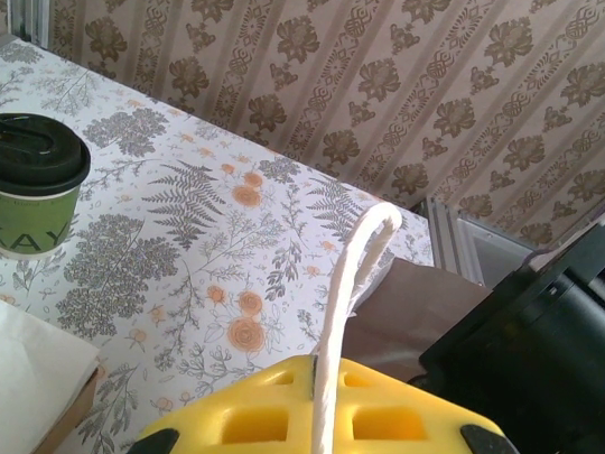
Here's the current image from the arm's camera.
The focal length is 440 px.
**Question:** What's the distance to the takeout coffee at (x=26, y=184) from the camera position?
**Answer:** 34.0 cm.

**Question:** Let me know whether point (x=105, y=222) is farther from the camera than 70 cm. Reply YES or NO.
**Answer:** NO.

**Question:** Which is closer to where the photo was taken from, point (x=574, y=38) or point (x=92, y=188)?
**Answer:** Point (x=92, y=188).

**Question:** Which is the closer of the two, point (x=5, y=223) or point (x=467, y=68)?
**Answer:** Point (x=5, y=223).

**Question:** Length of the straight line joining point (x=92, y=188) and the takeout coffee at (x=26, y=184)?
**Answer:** 16.9 cm.

